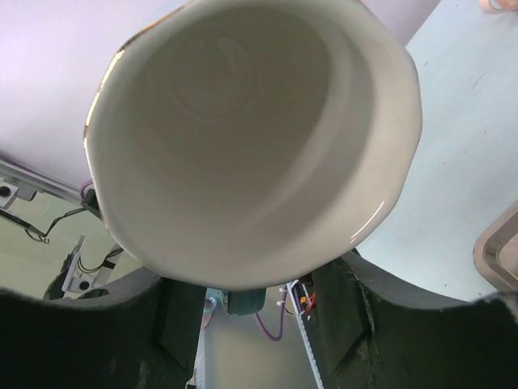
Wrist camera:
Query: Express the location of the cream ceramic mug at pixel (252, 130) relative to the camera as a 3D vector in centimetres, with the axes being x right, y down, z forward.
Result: (-0.4, -2.5, 11.9)
